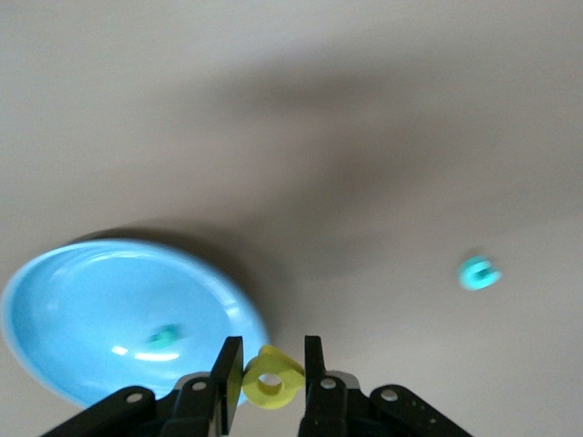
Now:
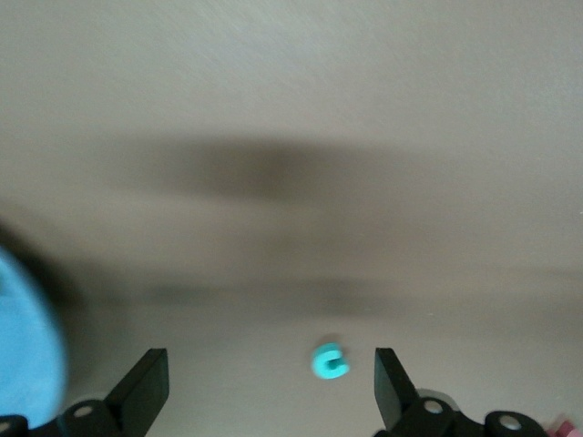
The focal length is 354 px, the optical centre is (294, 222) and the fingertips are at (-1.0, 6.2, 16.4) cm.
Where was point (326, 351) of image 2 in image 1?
[471, 265]
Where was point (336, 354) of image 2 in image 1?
[483, 265]
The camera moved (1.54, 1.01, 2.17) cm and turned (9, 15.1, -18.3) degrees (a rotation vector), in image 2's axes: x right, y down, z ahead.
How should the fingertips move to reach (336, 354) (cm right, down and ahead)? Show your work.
Same point in image 1: (483, 265)
Lens distortion: small
Corrected for the turn = (483, 265) rotated by (-9, -15.1, 18.3) degrees = (353, 357)
Disparity in x = 353 - 336 = 17 px
Pixels from centre = 353 - 294 = 59 px
Depth = (focal length × move right - pixels from centre × move ahead) / disparity = (354 × 1.54 - 59 × 2.17) / 17 = (545.16 - 128.03) / 17 = 417.13 / 17 = 24.5 cm
Right of the camera = (x - centre x) × depth / focal length = (336 - 294) × 24.5 / 354 = 2.9 cm
Down from the camera = (y - centre y) × depth / focal length = (354 - 222) × 24.5 / 354 = 9.1 cm
Offset = (right, down, depth) - fingertips = (2.9, 9.1, 24.5) - (-1.0, 6.2, 16.4) = (3.9, 2.9, 8.1) cm
Between the fingers? no
